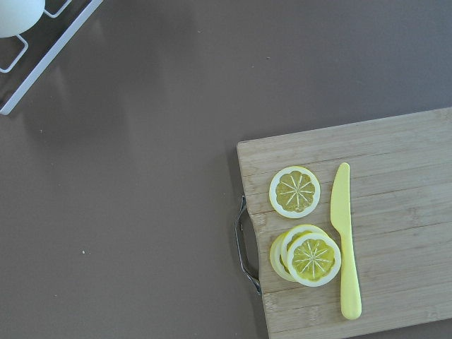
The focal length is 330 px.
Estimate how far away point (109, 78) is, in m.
0.40
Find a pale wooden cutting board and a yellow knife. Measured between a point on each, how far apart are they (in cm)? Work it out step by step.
Pale wooden cutting board: at (397, 155), depth ≈ 37.9 cm
Yellow knife: at (341, 218), depth ≈ 36.8 cm
Difference in the image plane ≈ 9.9 cm
Depth difference = 37.9 - 36.8 = 1.1 cm
Straight-line distance = sqrt(difference in the image plane^2 + depth difference^2) = sqrt(9.9^2 + 1.1^2) = 10.0 cm
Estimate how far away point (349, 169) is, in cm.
37.7
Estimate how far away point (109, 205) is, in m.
0.39
